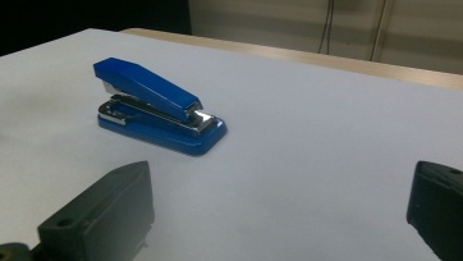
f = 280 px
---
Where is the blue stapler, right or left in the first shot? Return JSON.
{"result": "left"}
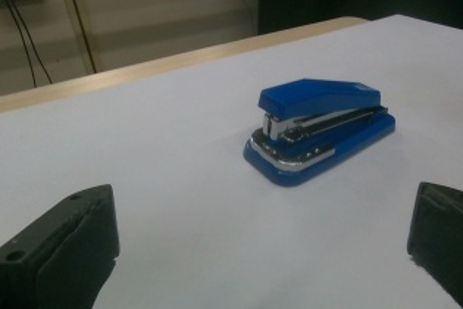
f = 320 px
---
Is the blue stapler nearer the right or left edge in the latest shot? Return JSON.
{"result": "right"}
